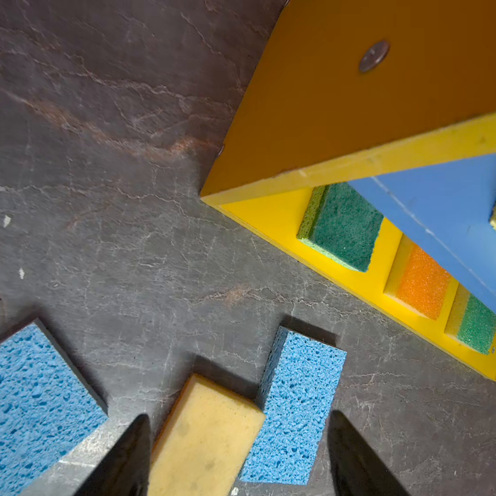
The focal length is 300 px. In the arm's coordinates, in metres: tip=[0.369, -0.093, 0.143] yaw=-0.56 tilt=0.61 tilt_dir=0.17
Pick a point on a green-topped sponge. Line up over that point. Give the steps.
Green-topped sponge: pixel (340, 228)
Going straight down, the gripper lands at: (151, 323)
Offset right in the picture: about 0.148 m
Offset up in the picture: about 0.065 m
Picture right, in the arm's axes = (cos(yaw), sin(yaw)) = (cos(-0.56), sin(-0.56)) = (0.847, -0.531)
Picture up, in the arm's axes = (-sin(yaw), cos(yaw)) = (0.531, 0.847)
Move = offset right * picture right + offset up * picture up = 0.148 * (0.847, -0.531) + 0.065 * (0.531, 0.847) = (0.160, -0.024) m
Goal = tip + move = (0.369, -0.093) + (0.160, -0.024) = (0.529, -0.117) m
Distance to move = sqrt(0.160^2 + (-0.024)^2) = 0.162 m
Lined up to begin with (within 0.02 m)? 0.162 >= 0.02, so no
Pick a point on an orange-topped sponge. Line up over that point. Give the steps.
Orange-topped sponge: pixel (420, 281)
Going straight down, the gripper lands at: (151, 323)
Offset right in the picture: about 0.261 m
Offset up in the picture: about 0.015 m
Picture right, in the arm's axes = (cos(yaw), sin(yaw)) = (cos(-0.56), sin(-0.56)) = (0.847, -0.531)
Picture up, in the arm's axes = (-sin(yaw), cos(yaw)) = (0.531, 0.847)
Move = offset right * picture right + offset up * picture up = 0.261 * (0.847, -0.531) + 0.015 * (0.531, 0.847) = (0.229, -0.126) m
Goal = tip + move = (0.369, -0.093) + (0.229, -0.126) = (0.598, -0.219) m
Distance to move = sqrt(0.229^2 + (-0.126)^2) = 0.261 m
Lined up to begin with (within 0.02 m)? 0.261 >= 0.02, so no
